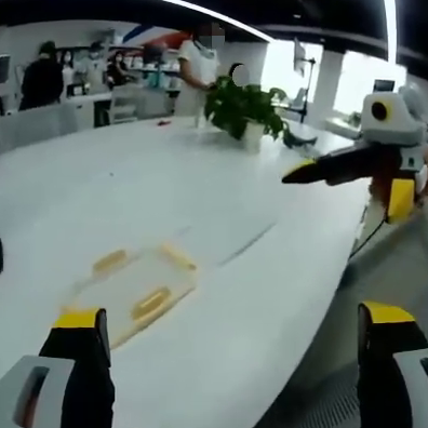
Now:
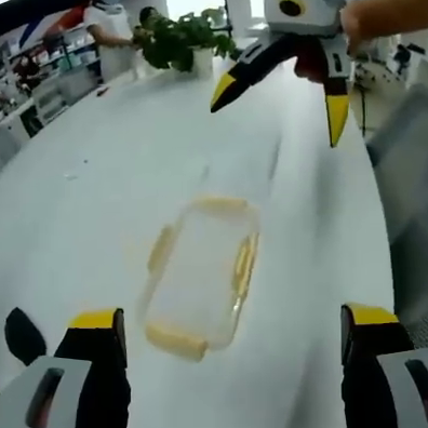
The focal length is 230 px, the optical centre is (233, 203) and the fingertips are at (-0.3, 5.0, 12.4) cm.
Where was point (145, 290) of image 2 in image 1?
[83, 281]
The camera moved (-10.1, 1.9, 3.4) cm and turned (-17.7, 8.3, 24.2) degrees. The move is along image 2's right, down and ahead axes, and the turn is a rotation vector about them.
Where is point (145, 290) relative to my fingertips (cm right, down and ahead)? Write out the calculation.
Same point in image 1: (83, 281)
Lens distortion: too large to triangulate
Depth ≈ 23.9 cm
Right of the camera ≈ -10.3 cm
Down from the camera ≈ 10.0 cm
From the fingertips = (right, down, depth) − fingertips = (-10.3, 10.0, 23.9) − (-0.3, 5.0, 12.4) = (-10.0, 5.0, 11.5) cm
Between the fingers? no
